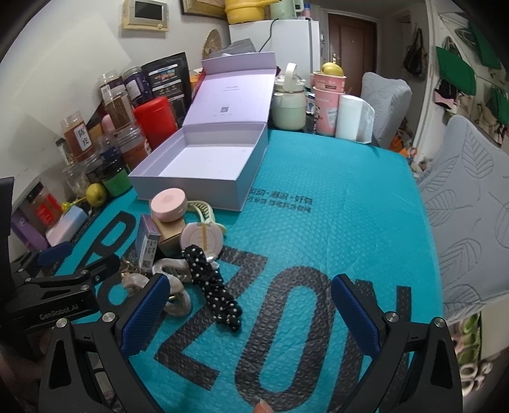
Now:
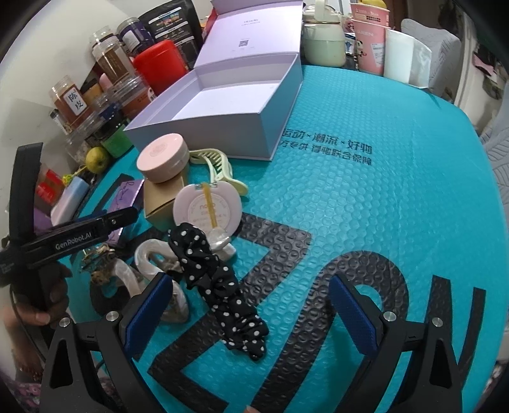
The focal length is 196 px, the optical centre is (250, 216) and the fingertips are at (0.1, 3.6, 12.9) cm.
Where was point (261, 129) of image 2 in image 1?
[236, 191]
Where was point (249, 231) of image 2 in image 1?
[227, 256]
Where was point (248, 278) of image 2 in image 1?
[228, 285]
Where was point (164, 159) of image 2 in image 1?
[174, 207]
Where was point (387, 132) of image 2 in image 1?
[326, 186]
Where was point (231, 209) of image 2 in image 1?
[216, 242]
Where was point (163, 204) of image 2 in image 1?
[171, 237]
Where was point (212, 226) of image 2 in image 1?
[205, 250]
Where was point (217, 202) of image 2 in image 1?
[208, 235]
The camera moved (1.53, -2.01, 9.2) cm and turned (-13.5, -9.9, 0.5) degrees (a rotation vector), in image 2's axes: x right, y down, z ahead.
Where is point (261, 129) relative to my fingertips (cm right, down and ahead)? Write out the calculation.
In image 1: (236, 191)
Lens distortion: too large to triangulate
Depth by eye ≈ 16.7 cm
Right of the camera ≈ 1.0 cm
Down from the camera ≈ -8.0 cm
From the fingertips = (right, down, depth) - fingertips = (1.0, -8.0, 16.7) - (0.1, 3.6, 12.9) = (0.9, -11.6, 3.8) cm
Is that point where the fingertips would close? no
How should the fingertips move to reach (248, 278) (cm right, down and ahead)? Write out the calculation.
In image 1: (228, 285)
Lens distortion: small
Corrected for the turn = (228, 285) rotated by (13.5, 9.9, -0.5) degrees = (263, 236)
Disparity in y = 236 - 278 = -42 px
Pixels from centre = 236 - 216 = 20 px
Depth = (focal length * move down - pixels from centre * move ahead) / disparity = (196 * (-2.01) - 20 * 9.2) / (-42) = (-393.96 - 184) / (-42) = -577.96 / (-42) = 13.8 cm
Right of the camera = (x - centre x) * depth / focal length = (248 - 250) * 13.8 / 196 = -0.1 cm
Down from the camera = (y - centre y) * depth / focal length = (278 - 216) * 13.8 / 196 = 4.4 cm
From the fingertips = (right, down, depth) - fingertips = (-0.1, 4.4, 13.8) - (0.1, 3.6, 12.9) = (-0.2, 0.8, 0.9) cm
Is that point where the fingertips would close? maybe
